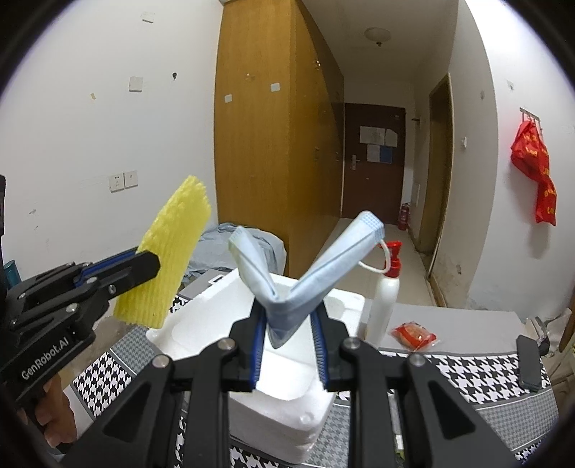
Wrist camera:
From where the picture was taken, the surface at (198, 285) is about 54.7 centimeters away.
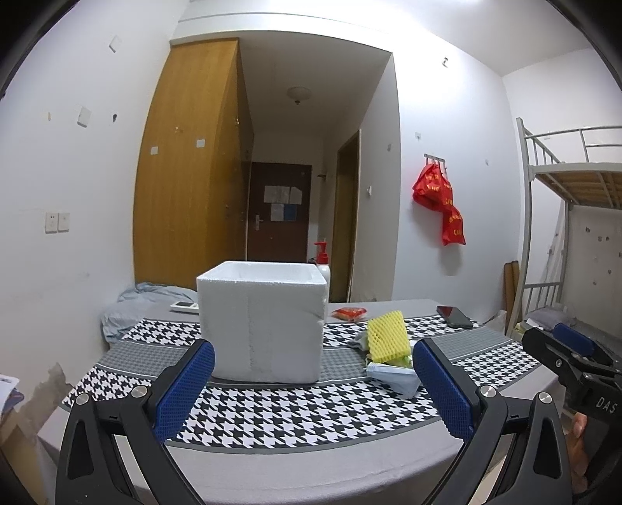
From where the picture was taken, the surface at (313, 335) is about 32.5 centimeters away.
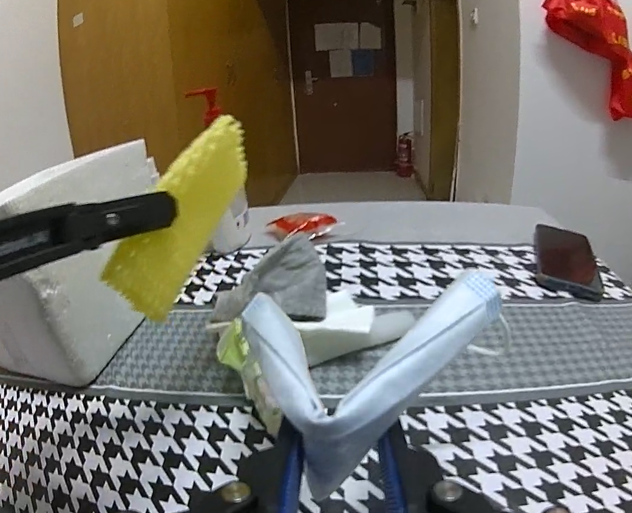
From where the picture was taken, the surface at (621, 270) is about 127.2 centimeters away.
